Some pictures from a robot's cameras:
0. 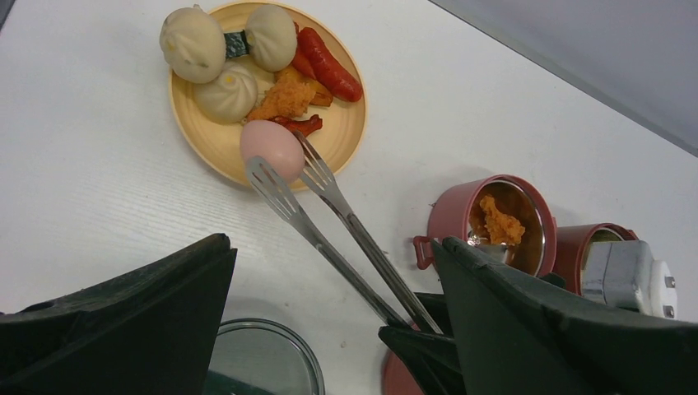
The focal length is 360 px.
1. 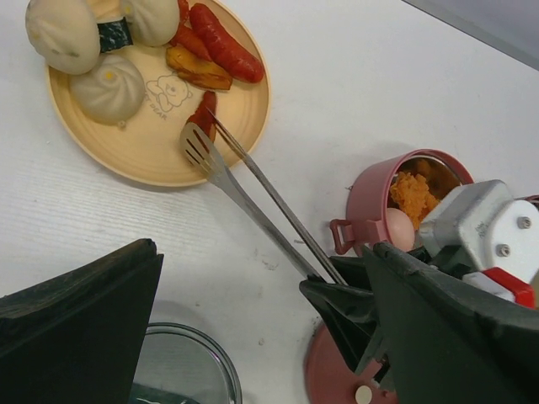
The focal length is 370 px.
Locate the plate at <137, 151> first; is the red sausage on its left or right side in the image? Right.
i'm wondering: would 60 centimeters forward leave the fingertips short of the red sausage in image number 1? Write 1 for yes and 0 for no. 0
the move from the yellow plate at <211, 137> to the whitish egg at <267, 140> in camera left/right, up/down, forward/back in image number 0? 7 centimeters right, 1 centimeter down and 7 centimeters back.
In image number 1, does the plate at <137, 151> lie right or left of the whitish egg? Left.
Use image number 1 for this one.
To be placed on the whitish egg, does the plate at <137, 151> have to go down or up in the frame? Down.
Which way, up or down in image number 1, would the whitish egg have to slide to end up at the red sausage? Up.
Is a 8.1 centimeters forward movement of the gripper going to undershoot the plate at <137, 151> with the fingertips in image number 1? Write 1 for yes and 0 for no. 1
